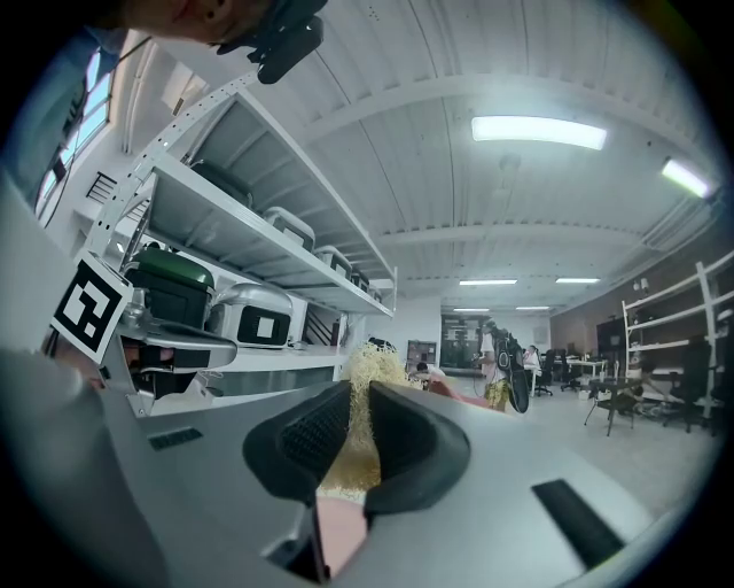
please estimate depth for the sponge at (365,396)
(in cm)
10.9 centimeters from the camera.

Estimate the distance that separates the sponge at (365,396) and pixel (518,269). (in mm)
Estimated: 4581 millimeters.

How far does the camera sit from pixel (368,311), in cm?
Its depth is about 173.6 centimeters.

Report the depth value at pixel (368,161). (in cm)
157.7 centimeters or so.

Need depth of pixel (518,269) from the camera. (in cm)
302.9 centimeters from the camera.

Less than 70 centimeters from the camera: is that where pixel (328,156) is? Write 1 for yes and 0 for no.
0

